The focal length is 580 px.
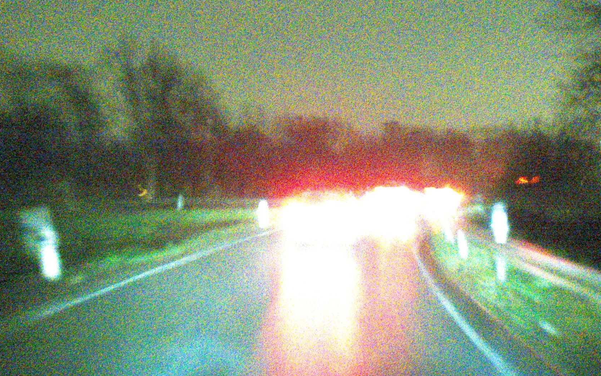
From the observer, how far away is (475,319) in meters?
7.17

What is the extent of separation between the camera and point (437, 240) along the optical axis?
684 inches

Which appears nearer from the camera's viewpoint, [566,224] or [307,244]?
[566,224]

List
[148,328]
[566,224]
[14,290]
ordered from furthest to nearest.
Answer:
[566,224], [14,290], [148,328]

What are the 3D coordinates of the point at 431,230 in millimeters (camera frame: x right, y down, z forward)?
(4915, 1525, 21505)

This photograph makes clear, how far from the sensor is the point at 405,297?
8.42 m

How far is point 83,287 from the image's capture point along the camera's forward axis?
913cm

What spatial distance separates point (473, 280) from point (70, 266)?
8294 mm

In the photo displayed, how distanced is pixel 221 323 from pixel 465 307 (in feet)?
10.9

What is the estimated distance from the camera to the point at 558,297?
7.79 m

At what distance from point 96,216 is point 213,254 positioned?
19.4 meters

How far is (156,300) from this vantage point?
26.3ft

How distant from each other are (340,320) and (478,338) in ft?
5.36

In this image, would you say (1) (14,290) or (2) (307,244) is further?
(2) (307,244)

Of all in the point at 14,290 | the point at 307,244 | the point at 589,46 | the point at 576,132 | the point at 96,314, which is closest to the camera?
the point at 96,314

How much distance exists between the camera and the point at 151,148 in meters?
55.0

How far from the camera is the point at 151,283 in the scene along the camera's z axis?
31.2 feet

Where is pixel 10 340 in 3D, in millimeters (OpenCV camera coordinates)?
(-2954, 1486, 6025)

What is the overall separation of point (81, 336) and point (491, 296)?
18.0 ft

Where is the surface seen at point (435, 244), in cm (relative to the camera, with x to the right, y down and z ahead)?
(384, 153, 1639)

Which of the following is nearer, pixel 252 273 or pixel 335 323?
pixel 335 323

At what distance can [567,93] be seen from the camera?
12.5 metres

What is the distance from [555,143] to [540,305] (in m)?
17.3
